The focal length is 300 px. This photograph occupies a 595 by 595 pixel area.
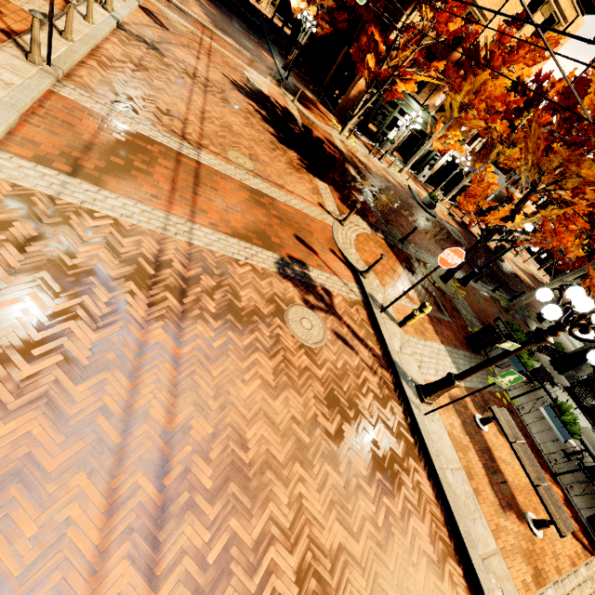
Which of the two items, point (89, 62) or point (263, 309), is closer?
point (263, 309)

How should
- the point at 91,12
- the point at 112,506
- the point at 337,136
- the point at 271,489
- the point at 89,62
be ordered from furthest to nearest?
the point at 337,136, the point at 91,12, the point at 89,62, the point at 271,489, the point at 112,506

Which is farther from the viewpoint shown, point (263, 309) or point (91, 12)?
point (91, 12)

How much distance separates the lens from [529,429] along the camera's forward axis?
8.41 metres

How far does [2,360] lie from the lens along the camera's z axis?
303cm

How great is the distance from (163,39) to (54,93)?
8072 millimetres

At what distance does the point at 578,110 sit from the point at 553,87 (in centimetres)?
1552

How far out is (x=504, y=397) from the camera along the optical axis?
895cm

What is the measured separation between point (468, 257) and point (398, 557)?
1059 cm

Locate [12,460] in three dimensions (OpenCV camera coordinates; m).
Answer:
(-2.54, 1.45, 2.65)

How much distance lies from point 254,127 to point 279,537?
12.1 metres

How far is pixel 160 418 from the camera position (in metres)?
3.51

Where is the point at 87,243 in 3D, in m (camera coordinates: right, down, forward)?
(-3.08, -0.80, 4.38)

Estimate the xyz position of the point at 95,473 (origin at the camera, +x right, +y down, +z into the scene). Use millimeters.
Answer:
(-1975, 1721, 2906)

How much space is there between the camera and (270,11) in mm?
47125

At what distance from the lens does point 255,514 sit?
3.47m

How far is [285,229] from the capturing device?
7906 mm

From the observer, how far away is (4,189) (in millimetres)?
4148

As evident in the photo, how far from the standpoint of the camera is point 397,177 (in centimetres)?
2147

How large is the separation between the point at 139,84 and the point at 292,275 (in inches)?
277

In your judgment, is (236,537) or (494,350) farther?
(494,350)

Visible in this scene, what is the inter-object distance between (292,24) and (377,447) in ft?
203

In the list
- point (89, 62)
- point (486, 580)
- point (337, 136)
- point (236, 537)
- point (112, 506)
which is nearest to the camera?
point (112, 506)
